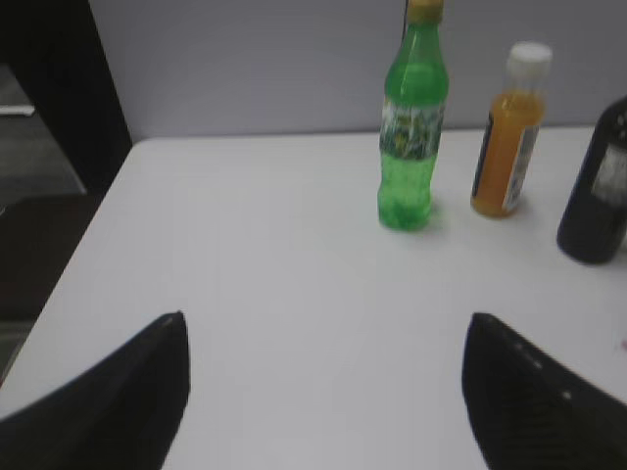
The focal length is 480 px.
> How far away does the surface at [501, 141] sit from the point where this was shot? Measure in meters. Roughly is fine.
Its depth is about 0.50 m.
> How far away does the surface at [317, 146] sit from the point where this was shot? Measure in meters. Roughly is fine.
Roughly 0.70 m.
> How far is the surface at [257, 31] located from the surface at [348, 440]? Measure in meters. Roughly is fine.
It comes to 0.50 m.
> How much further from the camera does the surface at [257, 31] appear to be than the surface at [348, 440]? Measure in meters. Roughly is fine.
It's 0.26 m farther away.
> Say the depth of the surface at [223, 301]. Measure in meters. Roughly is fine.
It's 0.48 m away.
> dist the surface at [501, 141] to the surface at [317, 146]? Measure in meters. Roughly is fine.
Roughly 0.27 m.
